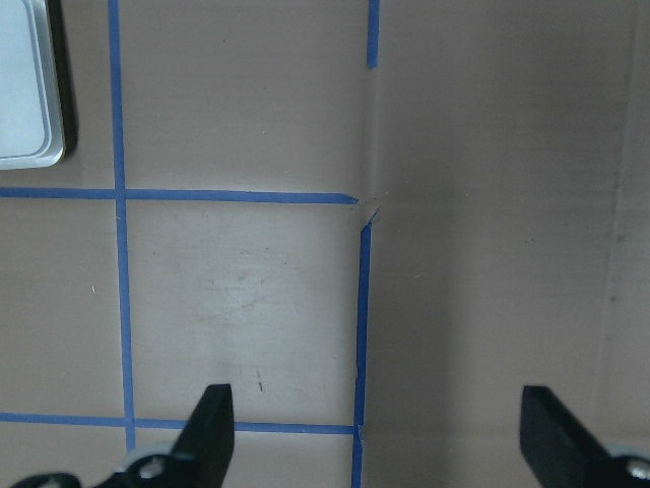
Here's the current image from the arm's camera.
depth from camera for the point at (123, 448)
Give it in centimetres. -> 48.0 cm.
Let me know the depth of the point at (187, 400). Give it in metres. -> 0.474 m.
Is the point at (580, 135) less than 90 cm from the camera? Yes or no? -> Yes.
